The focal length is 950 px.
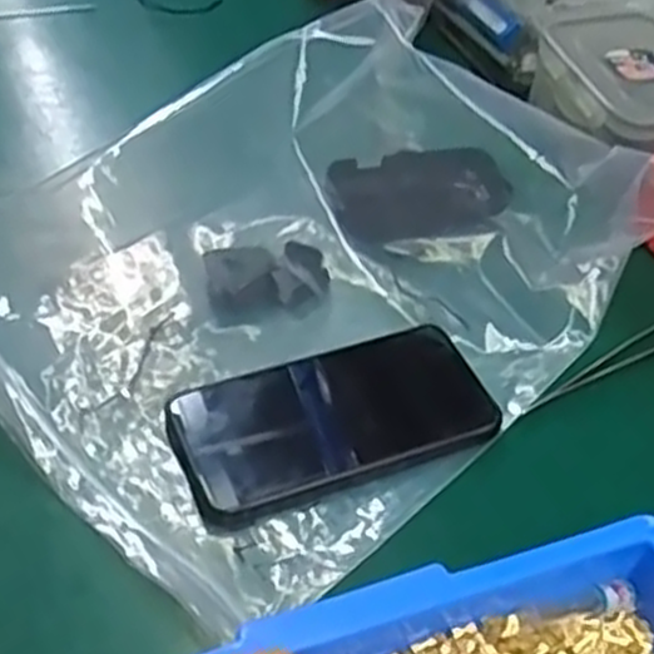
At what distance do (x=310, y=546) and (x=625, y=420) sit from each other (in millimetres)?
195

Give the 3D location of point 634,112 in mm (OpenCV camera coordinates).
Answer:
(185, -129, 592)

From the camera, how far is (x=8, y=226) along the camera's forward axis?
50.9 centimetres

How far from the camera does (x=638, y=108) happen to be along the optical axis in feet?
1.949

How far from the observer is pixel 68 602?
0.402 m

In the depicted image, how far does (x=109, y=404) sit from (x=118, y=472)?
39 mm

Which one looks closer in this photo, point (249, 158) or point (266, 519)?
point (266, 519)

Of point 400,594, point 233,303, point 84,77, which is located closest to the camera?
point 400,594

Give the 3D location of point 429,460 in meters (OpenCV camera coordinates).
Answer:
(0.051, 0.067, 0.474)

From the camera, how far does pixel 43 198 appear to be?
509mm

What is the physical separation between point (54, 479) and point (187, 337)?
0.112 metres

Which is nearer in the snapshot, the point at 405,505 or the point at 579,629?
the point at 579,629

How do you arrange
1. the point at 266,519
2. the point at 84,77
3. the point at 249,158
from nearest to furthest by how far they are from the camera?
the point at 266,519
the point at 249,158
the point at 84,77

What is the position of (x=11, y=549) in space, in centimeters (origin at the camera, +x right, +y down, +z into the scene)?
(-14.3, 10.1, 41.9)

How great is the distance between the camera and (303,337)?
521mm

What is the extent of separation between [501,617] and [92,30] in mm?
537

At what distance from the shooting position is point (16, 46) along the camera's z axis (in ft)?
2.282

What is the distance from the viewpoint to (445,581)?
38.1cm

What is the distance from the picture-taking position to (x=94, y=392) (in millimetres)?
472

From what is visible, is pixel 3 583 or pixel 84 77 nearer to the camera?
pixel 3 583

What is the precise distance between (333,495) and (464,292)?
0.529ft

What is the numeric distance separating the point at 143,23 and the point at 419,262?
317 millimetres

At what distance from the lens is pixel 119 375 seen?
1.587ft
